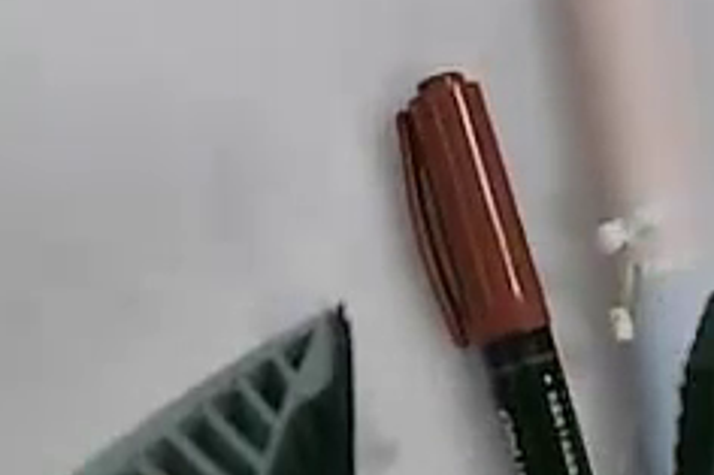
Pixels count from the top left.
What is the longest measurement of the brown cap?
(a) 2.3cm (b) 4.1cm (c) 0.8cm (d) 1.4cm
b
width of the brown cap?
1.6cm.
Give me the direct distance from the pen near 627,74 to the brown cap near 467,219.
(a) 3.8cm (b) 2.2cm
a
